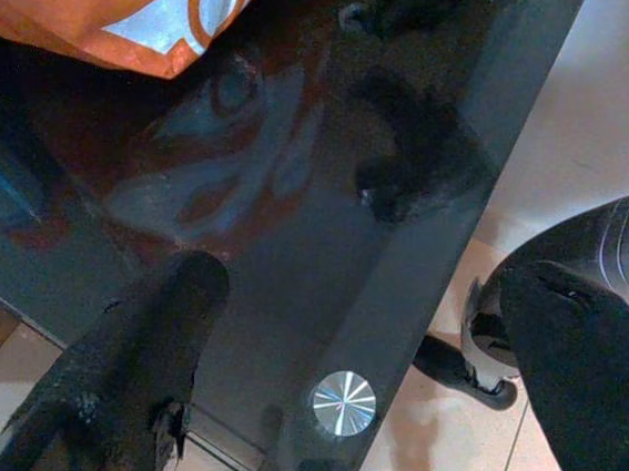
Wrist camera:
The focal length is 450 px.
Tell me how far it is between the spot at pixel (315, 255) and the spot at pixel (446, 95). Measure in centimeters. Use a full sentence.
A straight line from the spot at pixel (315, 255) to the spot at pixel (446, 95) would be 14.7 cm long.
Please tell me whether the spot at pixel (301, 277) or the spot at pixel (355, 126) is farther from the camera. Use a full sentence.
Of the spot at pixel (301, 277) and the spot at pixel (355, 126), the one with the larger depth is the spot at pixel (355, 126).
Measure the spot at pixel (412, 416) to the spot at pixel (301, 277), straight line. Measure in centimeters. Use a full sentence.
Measured in 3D, the distance from the spot at pixel (412, 416) to the spot at pixel (301, 277) is 59.2 cm.
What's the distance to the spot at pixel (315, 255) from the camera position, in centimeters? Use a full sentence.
The distance from the camera to the spot at pixel (315, 255) is 24.3 cm.
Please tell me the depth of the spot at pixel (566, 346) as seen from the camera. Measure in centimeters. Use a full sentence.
In this image, the depth of the spot at pixel (566, 346) is roughly 7.7 cm.
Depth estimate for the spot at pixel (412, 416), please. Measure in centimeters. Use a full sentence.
The depth of the spot at pixel (412, 416) is 73.2 cm.
